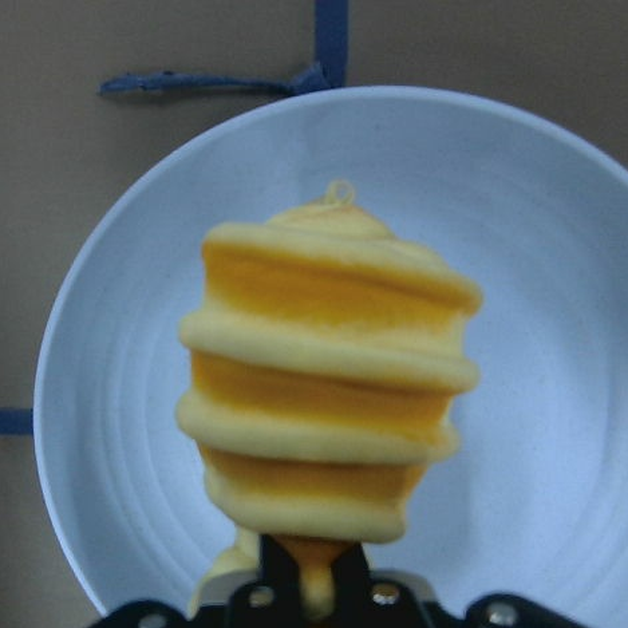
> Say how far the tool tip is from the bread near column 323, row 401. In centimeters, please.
approximately 6.5 centimeters
